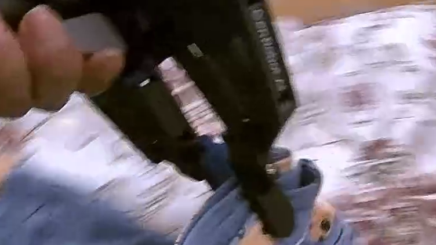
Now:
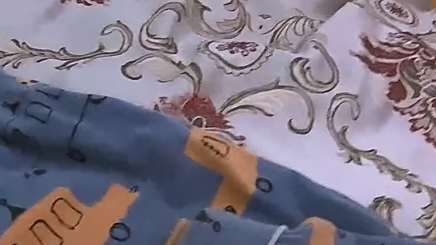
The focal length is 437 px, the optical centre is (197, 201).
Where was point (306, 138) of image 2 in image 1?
[87, 146]
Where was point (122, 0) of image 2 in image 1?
out of view
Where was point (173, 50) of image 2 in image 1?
hidden
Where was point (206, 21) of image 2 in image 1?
hidden
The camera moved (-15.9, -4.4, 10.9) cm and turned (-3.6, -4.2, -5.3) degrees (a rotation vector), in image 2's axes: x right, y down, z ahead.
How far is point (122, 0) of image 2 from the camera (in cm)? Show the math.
Same point in image 1: out of view, so can't triangulate
Depth by eye ≈ 38.4 cm
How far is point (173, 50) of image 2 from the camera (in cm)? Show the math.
Same point in image 1: hidden, so can't triangulate
Depth by eye ≈ 36.8 cm
